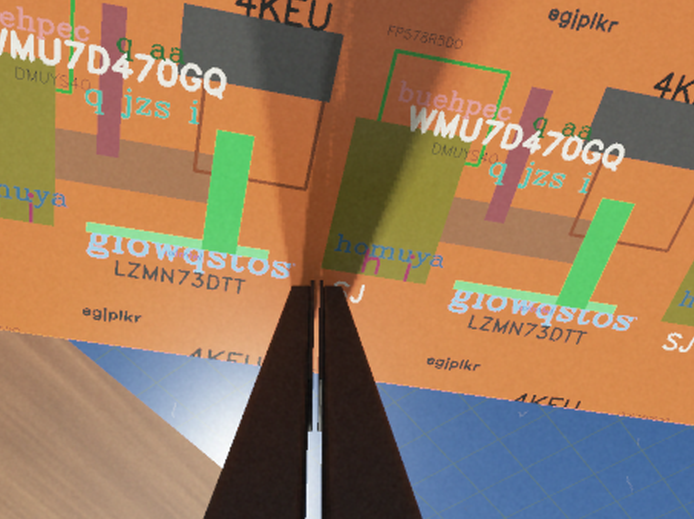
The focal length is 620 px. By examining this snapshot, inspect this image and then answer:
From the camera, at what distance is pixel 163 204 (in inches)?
4.87

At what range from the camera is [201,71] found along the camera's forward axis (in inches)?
4.38

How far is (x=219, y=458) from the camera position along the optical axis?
198mm

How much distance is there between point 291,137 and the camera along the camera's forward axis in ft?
0.390

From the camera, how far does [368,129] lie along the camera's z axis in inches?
4.69

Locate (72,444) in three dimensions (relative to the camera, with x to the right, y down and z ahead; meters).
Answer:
(-0.086, 0.058, 0.194)

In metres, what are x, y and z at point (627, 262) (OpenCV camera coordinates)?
(0.060, 0.000, 0.139)

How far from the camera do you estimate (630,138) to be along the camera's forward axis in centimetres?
12.4

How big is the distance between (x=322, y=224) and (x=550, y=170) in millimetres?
47

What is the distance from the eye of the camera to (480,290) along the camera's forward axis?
0.140 metres

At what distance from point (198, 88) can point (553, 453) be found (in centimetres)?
16.2

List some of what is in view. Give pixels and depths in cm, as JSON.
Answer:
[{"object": "box", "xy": [350, 114], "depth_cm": 11.7}]

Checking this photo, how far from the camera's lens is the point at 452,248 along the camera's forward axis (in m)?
0.134
